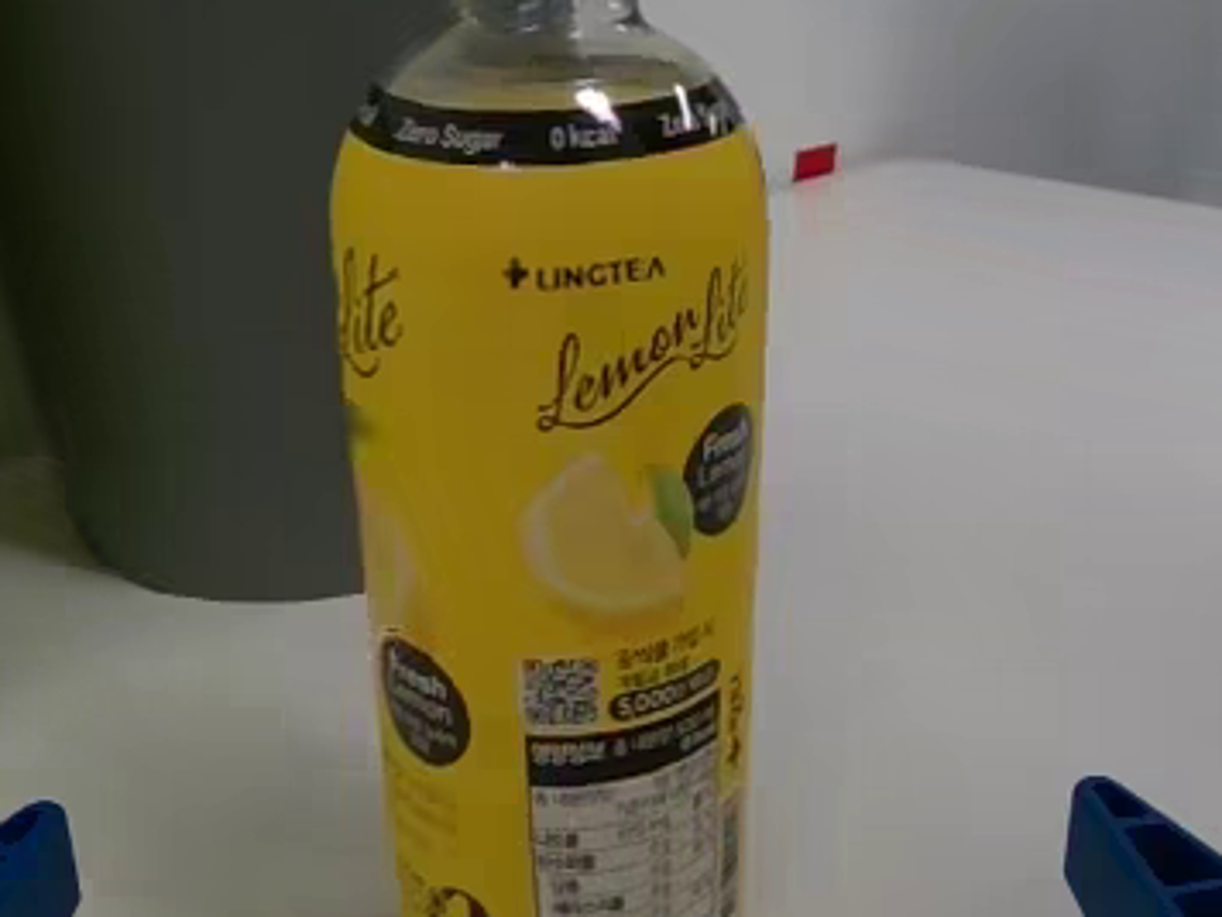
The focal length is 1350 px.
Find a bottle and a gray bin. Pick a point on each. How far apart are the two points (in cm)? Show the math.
Bottle: at (550, 269), depth ≈ 17.0 cm
Gray bin: at (156, 1), depth ≈ 30.6 cm
Gap across the image ≈ 12.2 cm
Depth gap = 30.6 − 17.0 = 13.6 cm
Straight-line distance = √(gap across the image² + depth gap²) = √(12.2² + 13.6²) = 18.3 cm
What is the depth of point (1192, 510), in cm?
43.3
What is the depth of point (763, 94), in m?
0.777
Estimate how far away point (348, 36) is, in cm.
31.7
